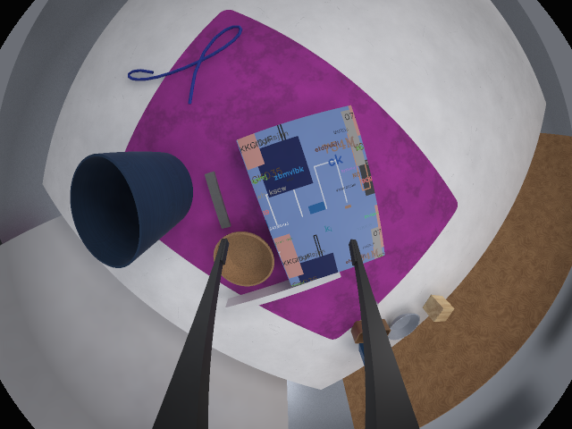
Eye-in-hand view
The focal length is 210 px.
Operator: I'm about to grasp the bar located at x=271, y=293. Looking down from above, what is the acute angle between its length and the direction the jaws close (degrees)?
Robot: 23
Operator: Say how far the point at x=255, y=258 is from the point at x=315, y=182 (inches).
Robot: 5
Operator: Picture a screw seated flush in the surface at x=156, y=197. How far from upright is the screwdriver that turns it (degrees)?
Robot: 89
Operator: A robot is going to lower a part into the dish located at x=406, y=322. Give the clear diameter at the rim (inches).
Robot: 3
